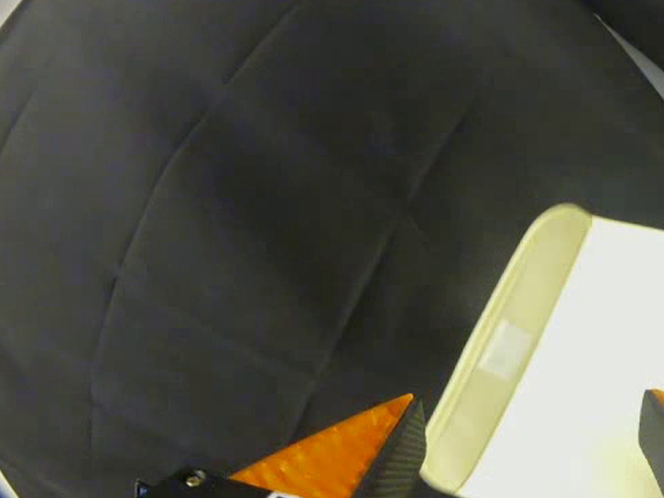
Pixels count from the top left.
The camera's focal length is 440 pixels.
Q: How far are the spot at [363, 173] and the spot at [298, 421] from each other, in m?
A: The Euclidean distance from the spot at [363, 173] to the spot at [298, 421] measures 0.488 meters.
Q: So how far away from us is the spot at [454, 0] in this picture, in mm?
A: The spot at [454, 0] has a depth from the camera of 651 millimeters.
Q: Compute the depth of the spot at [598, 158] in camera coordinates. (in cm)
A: In camera coordinates, the spot at [598, 158] has a depth of 68.2 centimeters.
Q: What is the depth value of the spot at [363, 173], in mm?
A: In camera coordinates, the spot at [363, 173] has a depth of 702 millimeters.
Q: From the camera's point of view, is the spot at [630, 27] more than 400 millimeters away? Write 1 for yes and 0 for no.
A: 1
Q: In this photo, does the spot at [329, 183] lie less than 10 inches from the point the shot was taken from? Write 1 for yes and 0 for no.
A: 0
